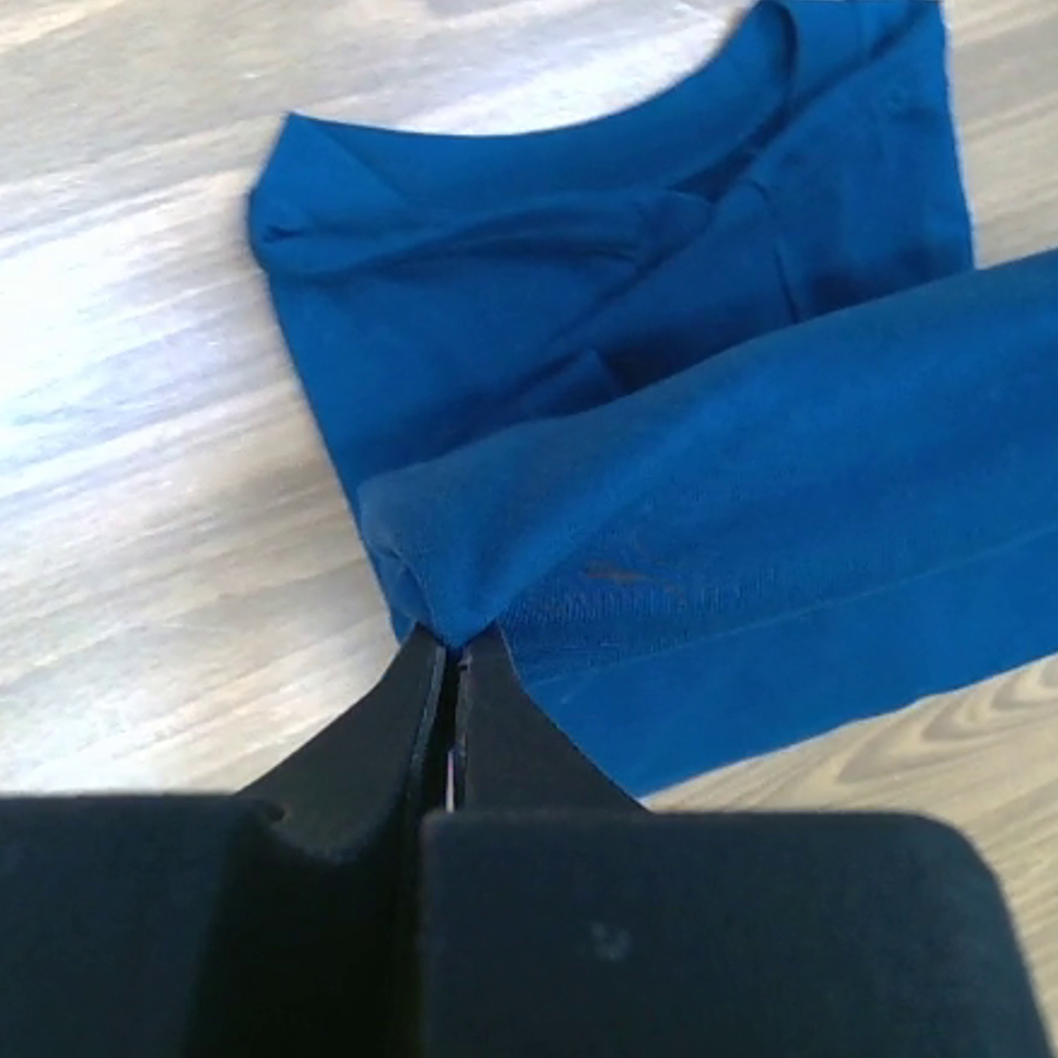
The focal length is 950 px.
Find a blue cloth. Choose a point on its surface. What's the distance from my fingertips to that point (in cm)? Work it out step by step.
Where the fingertips would meet: at (457, 632), depth ≈ 14.9 cm
Blue cloth: at (680, 403), depth ≈ 17.0 cm
Ahead = object depth - fingertip depth = 17.0 - 14.9 = 2.1 cm
Right of the fingertips ≈ 3.9 cm
Down from the fingertips ≈ -3.8 cm
Straight-line distance = √(ahead² + right² + down²) = √(2.1² + 3.9² + (-3.8)²) = 5.8 cm
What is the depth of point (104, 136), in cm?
23.8
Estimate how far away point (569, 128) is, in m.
0.26
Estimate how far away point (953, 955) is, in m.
0.03
